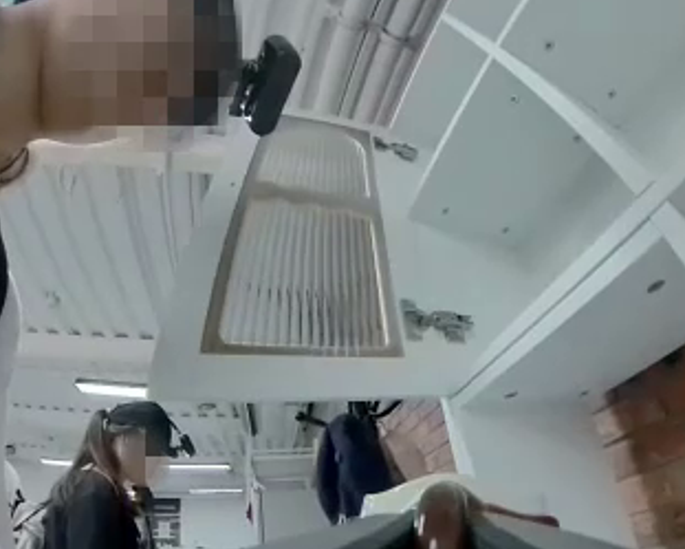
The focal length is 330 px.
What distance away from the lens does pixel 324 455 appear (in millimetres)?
538

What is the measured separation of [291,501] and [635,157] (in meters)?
2.380

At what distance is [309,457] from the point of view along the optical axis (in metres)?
2.829

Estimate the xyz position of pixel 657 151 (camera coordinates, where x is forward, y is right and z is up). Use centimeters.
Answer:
(32.8, 41.1, 20.2)

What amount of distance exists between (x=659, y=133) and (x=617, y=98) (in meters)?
0.081

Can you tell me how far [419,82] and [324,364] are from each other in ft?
2.082

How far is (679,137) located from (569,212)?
0.212 meters

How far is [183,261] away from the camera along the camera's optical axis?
0.402m

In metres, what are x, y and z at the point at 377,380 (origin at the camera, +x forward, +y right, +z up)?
(0.333, 0.034, -0.109)

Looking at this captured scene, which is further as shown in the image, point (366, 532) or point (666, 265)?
point (666, 265)

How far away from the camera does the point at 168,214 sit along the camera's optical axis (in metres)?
2.161

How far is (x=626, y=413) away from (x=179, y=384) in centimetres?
58.3

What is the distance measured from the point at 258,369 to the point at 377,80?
1261 millimetres

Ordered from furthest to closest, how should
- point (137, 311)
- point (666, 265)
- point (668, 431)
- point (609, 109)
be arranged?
point (137, 311) > point (609, 109) > point (668, 431) > point (666, 265)

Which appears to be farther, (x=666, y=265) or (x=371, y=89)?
(x=371, y=89)

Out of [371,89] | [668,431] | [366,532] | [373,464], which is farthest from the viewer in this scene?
[371,89]

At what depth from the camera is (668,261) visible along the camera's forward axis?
0.483ft

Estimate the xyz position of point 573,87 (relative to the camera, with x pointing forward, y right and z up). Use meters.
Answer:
(0.370, 0.291, 0.278)

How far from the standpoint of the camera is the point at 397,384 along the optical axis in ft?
1.087

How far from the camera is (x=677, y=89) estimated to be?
30.2 centimetres

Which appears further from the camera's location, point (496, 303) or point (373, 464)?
point (373, 464)

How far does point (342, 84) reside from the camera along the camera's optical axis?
128.4 centimetres

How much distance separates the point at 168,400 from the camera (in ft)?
0.943
